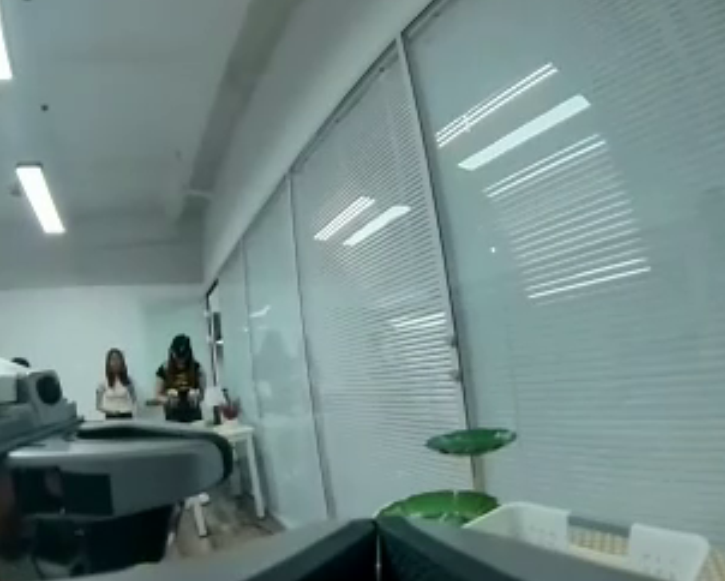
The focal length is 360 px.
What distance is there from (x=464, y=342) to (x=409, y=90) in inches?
37.16

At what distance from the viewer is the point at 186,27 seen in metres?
2.065

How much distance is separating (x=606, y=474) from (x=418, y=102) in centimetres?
130.9

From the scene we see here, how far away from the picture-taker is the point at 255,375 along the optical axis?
2.714 meters

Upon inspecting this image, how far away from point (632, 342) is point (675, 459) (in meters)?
0.275

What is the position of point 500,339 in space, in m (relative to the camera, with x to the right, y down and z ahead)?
(0.389, 0.133, 0.973)

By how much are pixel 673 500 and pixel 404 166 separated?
1.285m

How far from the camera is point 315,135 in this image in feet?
6.306

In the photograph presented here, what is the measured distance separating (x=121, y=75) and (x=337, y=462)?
3.056 meters

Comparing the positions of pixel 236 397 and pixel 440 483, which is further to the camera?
pixel 236 397

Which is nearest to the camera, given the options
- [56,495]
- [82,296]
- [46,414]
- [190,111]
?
[56,495]

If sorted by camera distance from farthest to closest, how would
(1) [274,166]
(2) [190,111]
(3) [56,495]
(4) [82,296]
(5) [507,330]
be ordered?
1. (4) [82,296]
2. (2) [190,111]
3. (1) [274,166]
4. (5) [507,330]
5. (3) [56,495]

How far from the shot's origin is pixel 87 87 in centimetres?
225.9

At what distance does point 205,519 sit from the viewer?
2411 mm

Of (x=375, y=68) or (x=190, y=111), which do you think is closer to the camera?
(x=375, y=68)

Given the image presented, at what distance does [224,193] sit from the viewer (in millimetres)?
3545

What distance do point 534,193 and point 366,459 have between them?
1231 mm

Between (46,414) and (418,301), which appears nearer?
(46,414)

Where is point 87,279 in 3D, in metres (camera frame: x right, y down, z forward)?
(-3.347, -0.214, 3.849)

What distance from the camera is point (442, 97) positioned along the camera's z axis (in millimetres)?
1177

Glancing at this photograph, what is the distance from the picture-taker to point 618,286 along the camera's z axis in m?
0.716

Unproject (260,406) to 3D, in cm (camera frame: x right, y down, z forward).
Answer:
(-78.9, 88.2, 262.5)

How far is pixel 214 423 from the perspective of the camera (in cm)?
292.3
